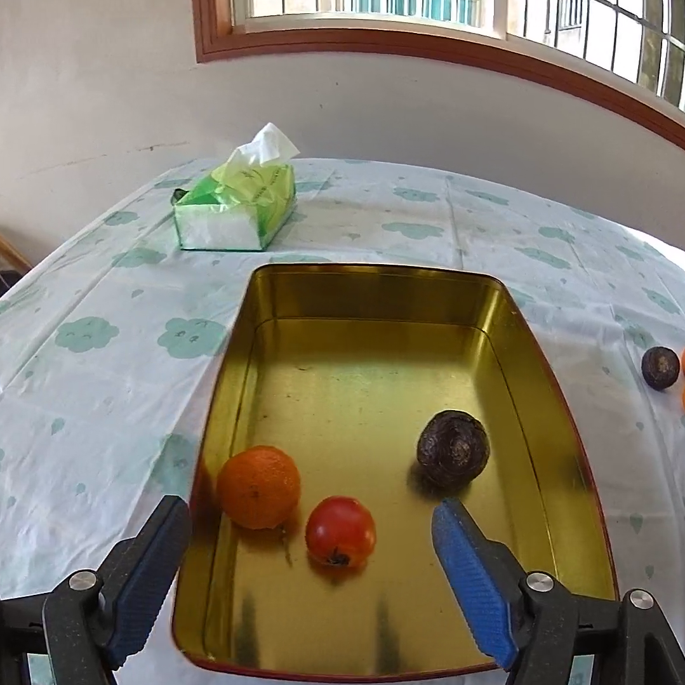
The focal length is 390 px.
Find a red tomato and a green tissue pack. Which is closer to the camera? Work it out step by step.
Red tomato: at (339, 531), depth ≈ 15.5 cm
Green tissue pack: at (236, 212), depth ≈ 33.1 cm
Depths: 15.5 < 33.1
Closer to the camera: red tomato
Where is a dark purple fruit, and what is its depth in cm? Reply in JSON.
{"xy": [452, 448], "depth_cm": 18.4}
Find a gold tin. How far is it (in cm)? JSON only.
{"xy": [371, 285], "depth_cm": 25.8}
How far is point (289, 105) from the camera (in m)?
0.775
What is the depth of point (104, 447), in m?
0.214
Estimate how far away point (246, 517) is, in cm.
16.1
